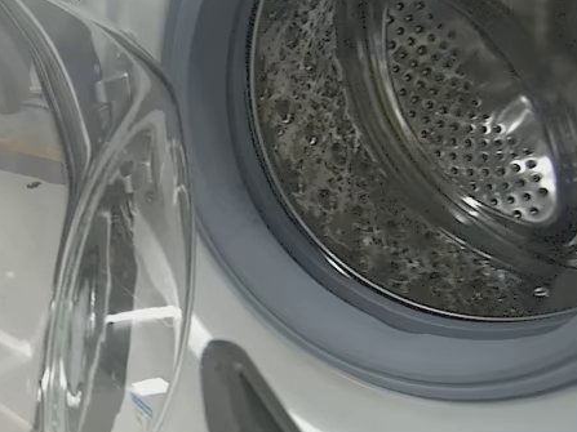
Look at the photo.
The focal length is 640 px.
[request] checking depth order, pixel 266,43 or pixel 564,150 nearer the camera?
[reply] Pixel 266,43
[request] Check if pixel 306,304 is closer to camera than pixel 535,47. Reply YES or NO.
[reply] YES
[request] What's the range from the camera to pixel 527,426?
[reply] 40.9 cm
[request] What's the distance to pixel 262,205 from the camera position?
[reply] 53.4 cm
